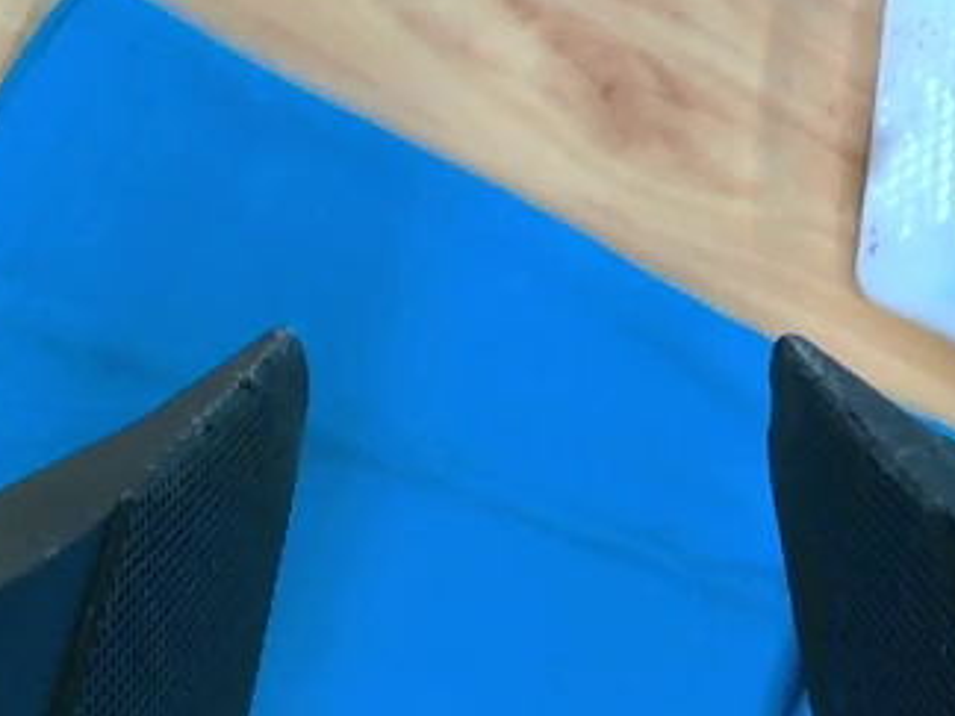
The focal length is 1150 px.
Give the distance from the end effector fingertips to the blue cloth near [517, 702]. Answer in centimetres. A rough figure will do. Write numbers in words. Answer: thirty-one centimetres
